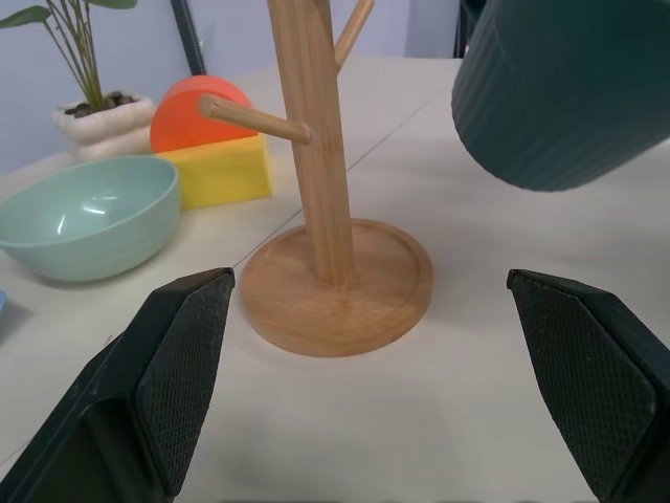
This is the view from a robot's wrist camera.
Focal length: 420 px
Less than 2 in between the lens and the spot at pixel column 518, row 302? no
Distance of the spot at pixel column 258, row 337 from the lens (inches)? 10.2 in
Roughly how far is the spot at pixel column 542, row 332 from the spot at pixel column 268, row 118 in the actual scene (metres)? 0.146 m
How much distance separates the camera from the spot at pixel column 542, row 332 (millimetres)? 87 mm
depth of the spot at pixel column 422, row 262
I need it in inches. 11.2 in
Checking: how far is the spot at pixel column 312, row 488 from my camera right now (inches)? 7.0 in
